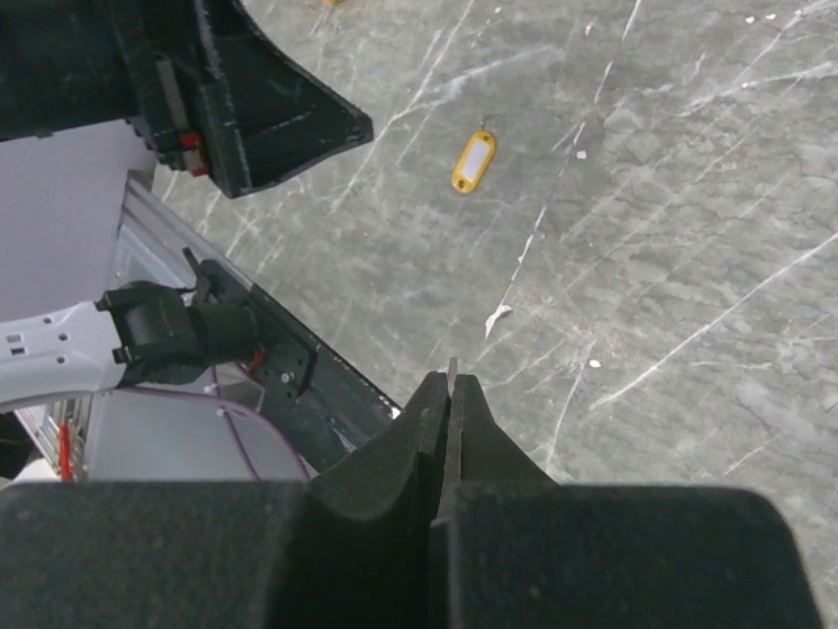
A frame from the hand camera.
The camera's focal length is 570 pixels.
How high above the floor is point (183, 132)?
229 millimetres.
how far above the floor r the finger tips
252 millimetres.
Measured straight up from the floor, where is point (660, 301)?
0 millimetres.
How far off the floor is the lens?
370 millimetres.
